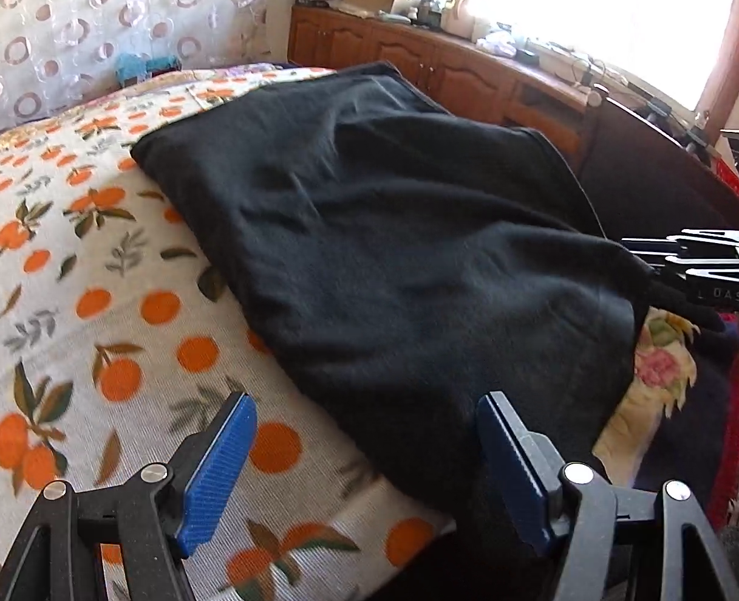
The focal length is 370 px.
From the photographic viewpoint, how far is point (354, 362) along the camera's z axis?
12.9cm

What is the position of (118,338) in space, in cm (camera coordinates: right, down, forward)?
(-11.3, 1.7, 13.9)

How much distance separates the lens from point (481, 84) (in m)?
1.112

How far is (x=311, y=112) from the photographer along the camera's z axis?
23.3 cm

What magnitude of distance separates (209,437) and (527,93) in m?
1.321

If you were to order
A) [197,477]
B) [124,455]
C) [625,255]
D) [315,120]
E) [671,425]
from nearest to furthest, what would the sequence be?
[197,477] → [124,455] → [625,255] → [315,120] → [671,425]

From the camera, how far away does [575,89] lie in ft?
3.373

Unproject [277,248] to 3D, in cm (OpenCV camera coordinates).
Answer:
(-4.1, -2.3, 16.3)

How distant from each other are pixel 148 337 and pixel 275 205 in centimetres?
8.9

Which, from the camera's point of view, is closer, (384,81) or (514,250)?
(514,250)

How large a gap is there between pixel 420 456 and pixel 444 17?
1793 millimetres

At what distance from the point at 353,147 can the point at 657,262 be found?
0.738ft

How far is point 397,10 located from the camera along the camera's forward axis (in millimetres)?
1291

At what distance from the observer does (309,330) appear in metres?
0.137

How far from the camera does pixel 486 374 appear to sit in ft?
0.421

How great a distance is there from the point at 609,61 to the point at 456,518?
1.679 metres

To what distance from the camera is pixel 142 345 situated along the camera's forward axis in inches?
5.52

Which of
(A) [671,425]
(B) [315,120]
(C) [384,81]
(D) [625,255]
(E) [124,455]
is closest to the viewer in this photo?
(E) [124,455]

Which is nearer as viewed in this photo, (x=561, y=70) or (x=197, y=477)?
(x=197, y=477)

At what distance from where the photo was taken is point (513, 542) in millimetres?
97

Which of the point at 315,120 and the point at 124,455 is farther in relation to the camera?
the point at 315,120

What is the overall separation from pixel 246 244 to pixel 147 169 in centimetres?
12.9

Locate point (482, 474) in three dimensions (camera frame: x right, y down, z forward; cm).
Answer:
(3.6, 5.5, 10.6)
